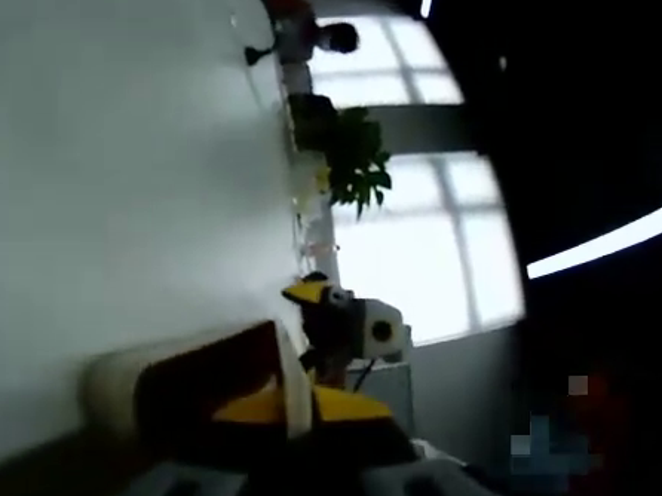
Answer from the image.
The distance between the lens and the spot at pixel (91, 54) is 3.2 in.
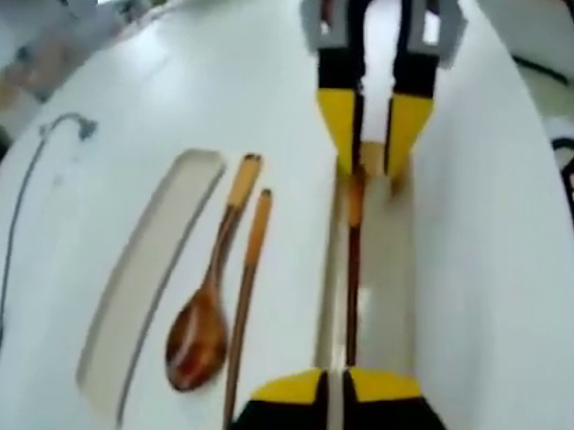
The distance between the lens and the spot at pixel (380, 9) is 17.0 in.
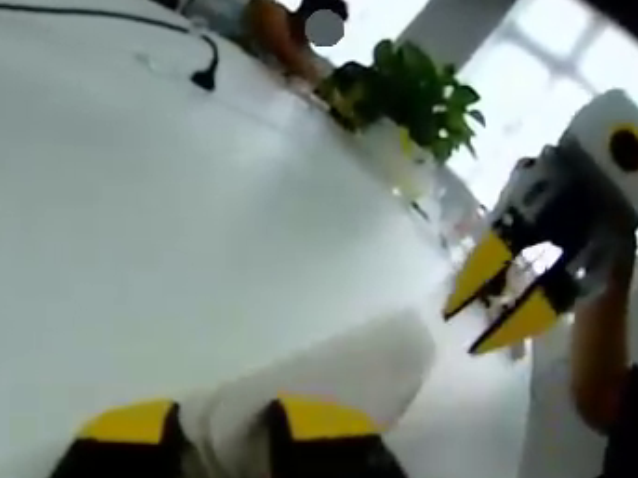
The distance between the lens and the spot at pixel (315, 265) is 12.4 in.
